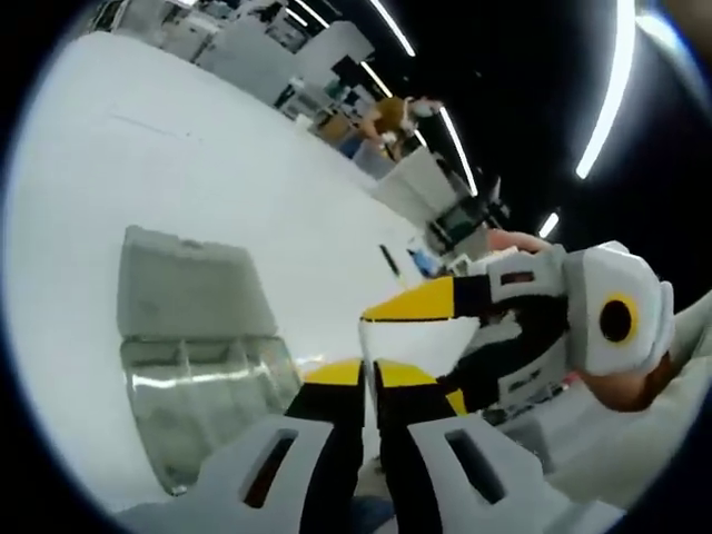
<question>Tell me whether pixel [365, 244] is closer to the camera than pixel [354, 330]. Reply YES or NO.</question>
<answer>NO</answer>
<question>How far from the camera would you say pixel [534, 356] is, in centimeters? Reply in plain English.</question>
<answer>Measured from the camera, pixel [534, 356] is 11.0 centimetres away.</answer>
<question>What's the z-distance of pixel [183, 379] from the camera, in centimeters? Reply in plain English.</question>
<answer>Pixel [183, 379] lies at roughly 14.3 centimetres from the camera.</answer>
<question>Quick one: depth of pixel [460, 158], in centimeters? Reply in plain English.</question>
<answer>The distance between the lens and pixel [460, 158] is 446.8 centimetres.</answer>
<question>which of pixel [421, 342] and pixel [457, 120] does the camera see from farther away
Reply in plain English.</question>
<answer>For pixel [421, 342] versus pixel [457, 120], the deeper object is pixel [457, 120].</answer>
